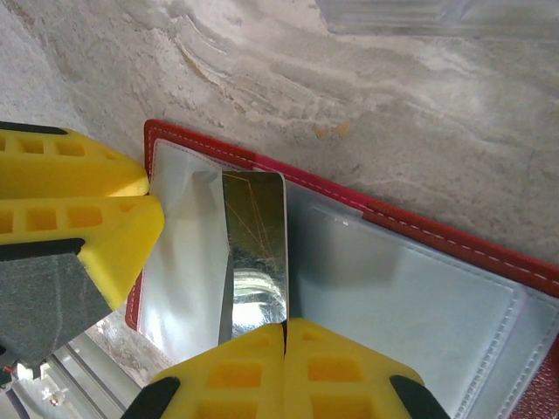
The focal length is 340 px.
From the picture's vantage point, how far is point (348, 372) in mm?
71

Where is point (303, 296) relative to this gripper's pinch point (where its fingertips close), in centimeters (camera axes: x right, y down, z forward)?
(0.6, -0.7, 1.8)

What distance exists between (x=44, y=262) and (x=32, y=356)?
4.6cm

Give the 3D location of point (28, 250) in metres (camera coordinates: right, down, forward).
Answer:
(-0.071, 0.011, 0.095)

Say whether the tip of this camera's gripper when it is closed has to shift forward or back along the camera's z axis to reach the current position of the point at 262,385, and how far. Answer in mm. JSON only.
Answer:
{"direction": "back", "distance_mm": 32}

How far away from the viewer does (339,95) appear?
0.313ft

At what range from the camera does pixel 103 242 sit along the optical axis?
10.6cm

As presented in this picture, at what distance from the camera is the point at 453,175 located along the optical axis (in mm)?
83

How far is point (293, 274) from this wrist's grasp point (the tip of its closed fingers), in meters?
0.023

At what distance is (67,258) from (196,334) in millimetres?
67

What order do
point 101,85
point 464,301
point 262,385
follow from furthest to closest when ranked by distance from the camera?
point 101,85 → point 464,301 → point 262,385

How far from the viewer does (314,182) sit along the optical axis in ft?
0.342

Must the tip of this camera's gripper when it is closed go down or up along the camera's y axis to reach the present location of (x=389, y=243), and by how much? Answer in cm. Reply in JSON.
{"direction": "up", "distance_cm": 2.6}

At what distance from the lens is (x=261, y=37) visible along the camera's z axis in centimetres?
10.6

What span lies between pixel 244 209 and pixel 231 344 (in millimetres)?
38

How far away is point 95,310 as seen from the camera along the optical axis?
120 millimetres

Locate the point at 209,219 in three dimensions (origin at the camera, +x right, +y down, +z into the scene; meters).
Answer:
(-0.026, 0.004, 0.127)

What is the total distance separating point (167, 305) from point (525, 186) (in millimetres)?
143

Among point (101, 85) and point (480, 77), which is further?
point (101, 85)

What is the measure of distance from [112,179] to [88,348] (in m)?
0.160

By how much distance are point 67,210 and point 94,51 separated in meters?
0.092

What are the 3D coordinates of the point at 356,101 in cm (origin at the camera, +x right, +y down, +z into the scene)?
(2.1, -3.0, 9.3)

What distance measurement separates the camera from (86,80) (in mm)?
169

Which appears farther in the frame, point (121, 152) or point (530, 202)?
point (121, 152)

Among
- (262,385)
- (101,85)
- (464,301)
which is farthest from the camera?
(101,85)

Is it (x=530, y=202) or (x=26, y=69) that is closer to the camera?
(x=530, y=202)

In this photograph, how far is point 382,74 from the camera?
0.288ft
